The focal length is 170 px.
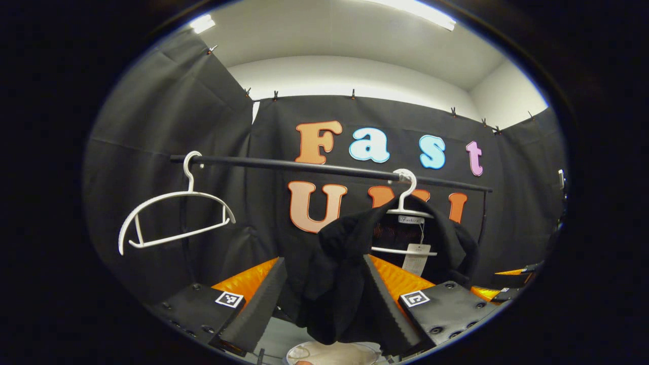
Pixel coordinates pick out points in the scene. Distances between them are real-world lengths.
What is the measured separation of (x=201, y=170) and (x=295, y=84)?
1072 millimetres

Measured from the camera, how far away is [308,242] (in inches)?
33.50

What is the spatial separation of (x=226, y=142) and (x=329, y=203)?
68.5 centimetres

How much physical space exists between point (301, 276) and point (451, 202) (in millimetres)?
1003

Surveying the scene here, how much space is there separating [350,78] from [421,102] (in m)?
0.585

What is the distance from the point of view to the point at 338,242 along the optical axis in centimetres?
35.3

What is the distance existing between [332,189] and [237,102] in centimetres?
91.1

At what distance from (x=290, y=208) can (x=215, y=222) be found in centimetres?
42.6

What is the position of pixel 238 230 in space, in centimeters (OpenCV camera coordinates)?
(-48.2, 29.2, 79.4)

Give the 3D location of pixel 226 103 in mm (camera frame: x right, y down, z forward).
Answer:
(-591, -567, 737)

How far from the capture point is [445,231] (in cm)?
20.5

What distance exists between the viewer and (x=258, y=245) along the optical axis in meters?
0.866

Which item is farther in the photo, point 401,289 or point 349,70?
point 349,70

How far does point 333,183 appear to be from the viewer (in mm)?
843

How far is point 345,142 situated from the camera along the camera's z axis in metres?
0.893

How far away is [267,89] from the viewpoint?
112.7cm

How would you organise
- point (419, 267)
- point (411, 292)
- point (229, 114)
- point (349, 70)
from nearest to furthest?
point (411, 292)
point (419, 267)
point (229, 114)
point (349, 70)

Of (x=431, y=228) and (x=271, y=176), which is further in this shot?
(x=271, y=176)

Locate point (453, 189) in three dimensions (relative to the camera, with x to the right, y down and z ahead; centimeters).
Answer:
(71.2, 2.7, 68.4)

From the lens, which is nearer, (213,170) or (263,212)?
(213,170)

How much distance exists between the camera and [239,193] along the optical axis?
809 mm

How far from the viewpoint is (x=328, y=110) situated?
0.966 m

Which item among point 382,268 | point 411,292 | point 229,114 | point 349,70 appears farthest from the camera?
point 349,70
